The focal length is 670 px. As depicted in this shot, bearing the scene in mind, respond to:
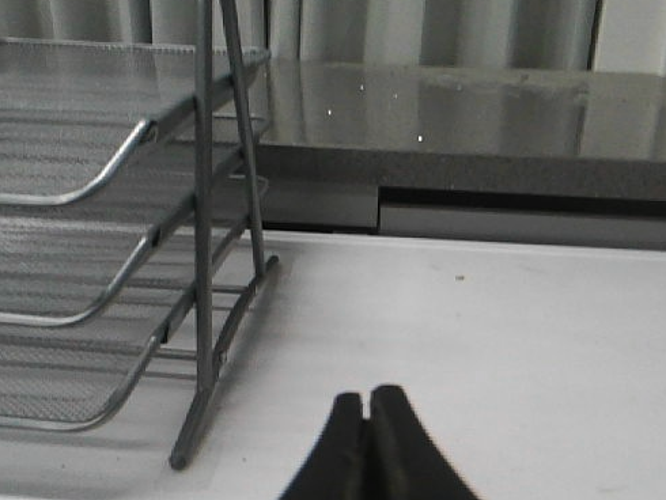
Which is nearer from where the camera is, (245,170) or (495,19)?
(245,170)

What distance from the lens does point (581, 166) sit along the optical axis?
63.9 centimetres

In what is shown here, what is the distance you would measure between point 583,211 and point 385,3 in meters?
0.677

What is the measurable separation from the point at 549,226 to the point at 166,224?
1.442ft

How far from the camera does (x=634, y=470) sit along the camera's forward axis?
1.253 feet

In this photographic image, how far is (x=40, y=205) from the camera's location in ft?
1.045

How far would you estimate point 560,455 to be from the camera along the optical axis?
394mm

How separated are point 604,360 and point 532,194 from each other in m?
0.230

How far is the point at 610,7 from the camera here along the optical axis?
1.115 m

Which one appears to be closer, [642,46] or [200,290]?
[200,290]

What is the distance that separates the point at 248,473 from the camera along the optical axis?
381mm

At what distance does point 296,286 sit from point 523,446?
25.9cm

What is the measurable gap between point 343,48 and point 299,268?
2.399 ft

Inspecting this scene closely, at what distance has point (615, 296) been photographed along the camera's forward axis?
58.0 centimetres

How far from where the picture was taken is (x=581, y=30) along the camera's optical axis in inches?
44.62

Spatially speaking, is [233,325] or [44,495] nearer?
[44,495]

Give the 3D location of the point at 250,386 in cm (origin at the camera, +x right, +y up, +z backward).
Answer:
(-5.6, -9.3, -45.7)

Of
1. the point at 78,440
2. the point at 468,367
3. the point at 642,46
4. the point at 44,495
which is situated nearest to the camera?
the point at 44,495

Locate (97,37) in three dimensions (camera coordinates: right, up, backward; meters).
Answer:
(-0.440, 0.398, -1.288)

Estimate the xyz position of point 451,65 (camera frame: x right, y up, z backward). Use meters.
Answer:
(0.222, 0.343, -1.245)

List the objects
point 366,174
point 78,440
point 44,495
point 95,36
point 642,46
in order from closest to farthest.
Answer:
1. point 44,495
2. point 78,440
3. point 366,174
4. point 642,46
5. point 95,36

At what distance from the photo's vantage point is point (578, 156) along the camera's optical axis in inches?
25.35

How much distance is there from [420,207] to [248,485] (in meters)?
0.387
